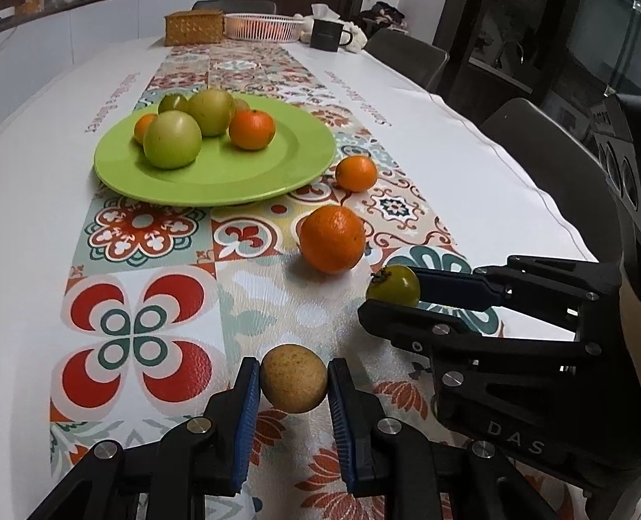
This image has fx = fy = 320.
Q: which is deeper point [407, 121] or point [315, 200]
A: point [407, 121]
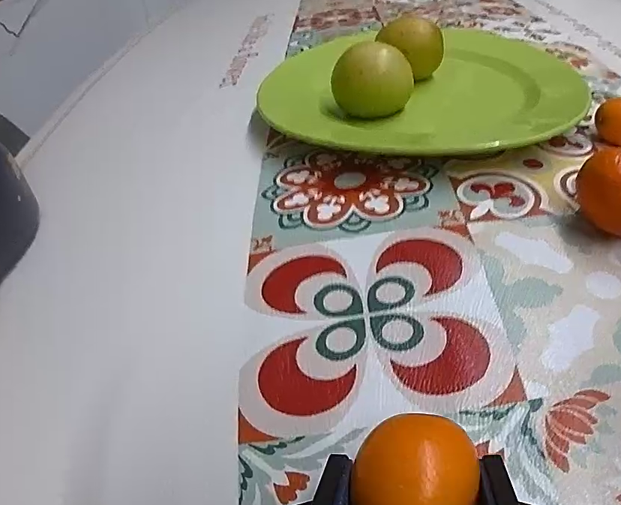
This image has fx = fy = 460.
Q: which is deeper point [273, 169] or point [446, 433]
A: point [273, 169]
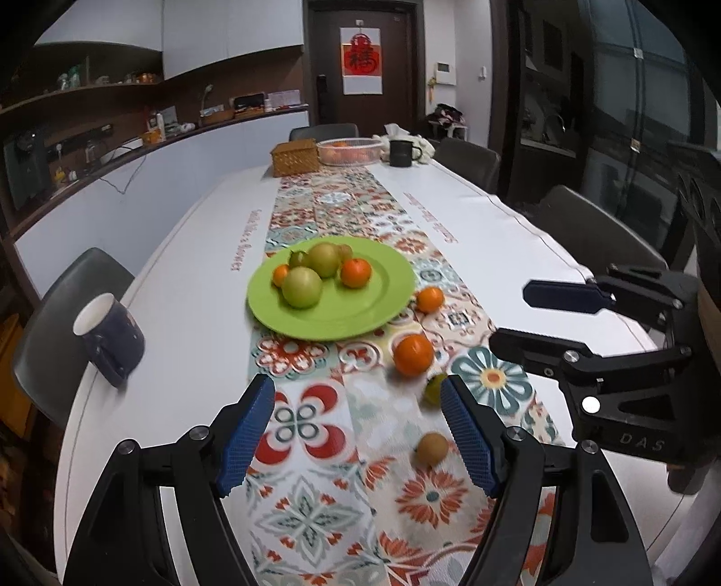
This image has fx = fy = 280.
Q: which is deeper point [493, 127] or point [384, 187]
A: point [493, 127]
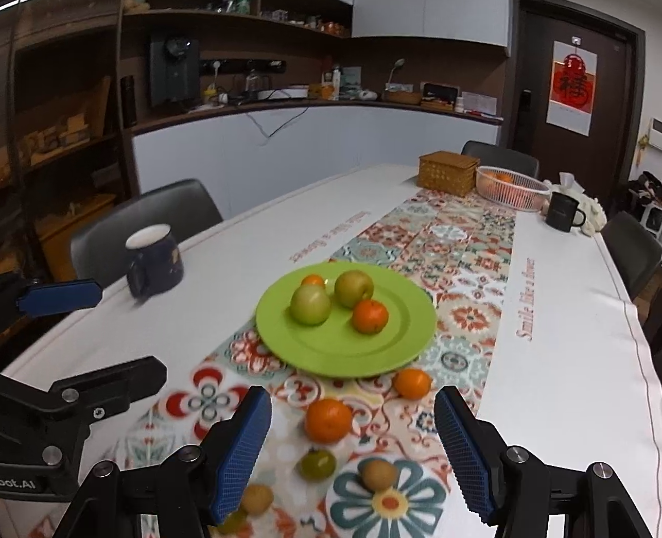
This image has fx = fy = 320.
Q: which is deeper point [521, 87] or point [119, 404]
A: point [521, 87]
